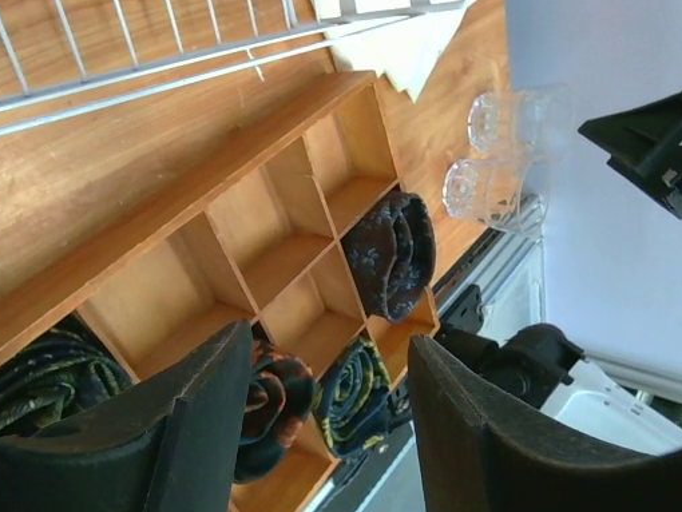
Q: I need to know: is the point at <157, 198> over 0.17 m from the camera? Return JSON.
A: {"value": true}
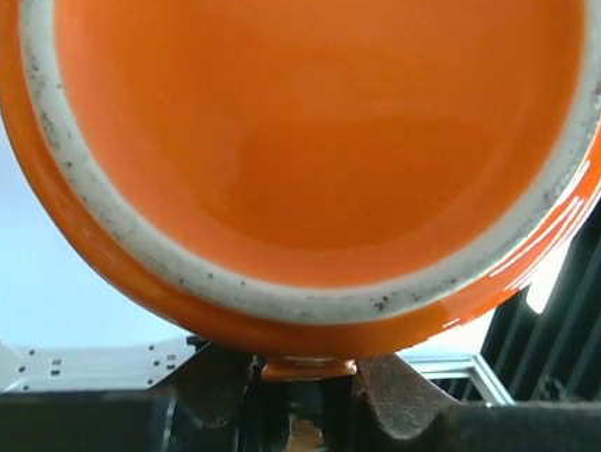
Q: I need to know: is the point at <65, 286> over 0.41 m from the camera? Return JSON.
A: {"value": true}
